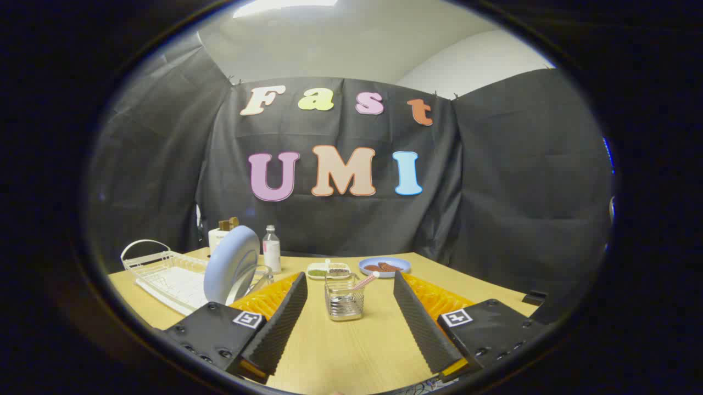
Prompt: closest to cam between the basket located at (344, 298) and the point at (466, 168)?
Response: basket located at (344, 298)

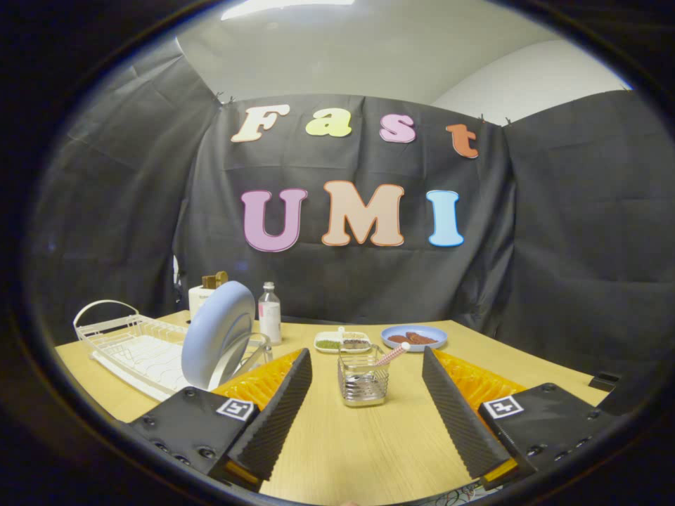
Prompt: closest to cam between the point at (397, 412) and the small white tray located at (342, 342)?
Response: point at (397, 412)

